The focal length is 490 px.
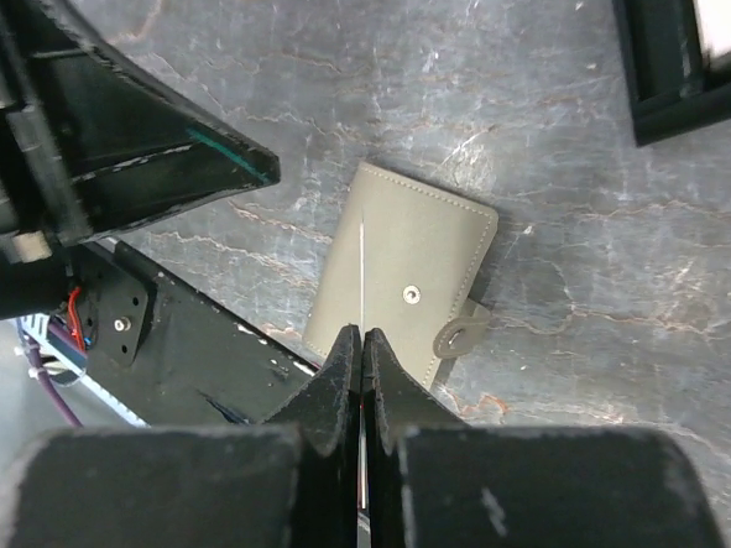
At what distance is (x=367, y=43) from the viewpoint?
0.817ft

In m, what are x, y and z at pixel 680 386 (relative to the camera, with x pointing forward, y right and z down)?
(0.206, 0.136, 0.049)

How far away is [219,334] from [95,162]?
167mm

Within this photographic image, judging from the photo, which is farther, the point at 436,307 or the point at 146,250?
the point at 146,250

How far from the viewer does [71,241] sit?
172 mm

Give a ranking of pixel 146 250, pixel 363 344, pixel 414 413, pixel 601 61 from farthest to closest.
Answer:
pixel 146 250 → pixel 601 61 → pixel 363 344 → pixel 414 413

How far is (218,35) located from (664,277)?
0.273m

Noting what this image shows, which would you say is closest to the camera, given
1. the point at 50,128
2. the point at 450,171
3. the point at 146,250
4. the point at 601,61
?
the point at 50,128

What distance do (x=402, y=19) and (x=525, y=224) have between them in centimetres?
11.8

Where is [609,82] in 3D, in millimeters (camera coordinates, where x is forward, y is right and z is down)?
(203, 103, -81)

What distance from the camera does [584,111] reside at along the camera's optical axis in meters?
0.209

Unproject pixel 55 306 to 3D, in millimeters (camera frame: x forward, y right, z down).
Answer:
(359, -231, 24)

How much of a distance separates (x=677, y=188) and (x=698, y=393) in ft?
0.287

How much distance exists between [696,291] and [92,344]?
0.392 meters

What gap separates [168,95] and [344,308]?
0.129m

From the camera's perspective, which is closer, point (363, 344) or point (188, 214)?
point (363, 344)

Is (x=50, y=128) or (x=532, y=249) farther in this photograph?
(x=532, y=249)

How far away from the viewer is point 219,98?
0.296 meters

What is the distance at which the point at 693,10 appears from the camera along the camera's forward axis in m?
0.149

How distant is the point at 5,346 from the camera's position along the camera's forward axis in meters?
0.435

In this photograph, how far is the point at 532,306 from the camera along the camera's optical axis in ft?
0.752

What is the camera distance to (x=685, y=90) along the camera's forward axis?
6.04 inches

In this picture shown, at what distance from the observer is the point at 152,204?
0.189 metres
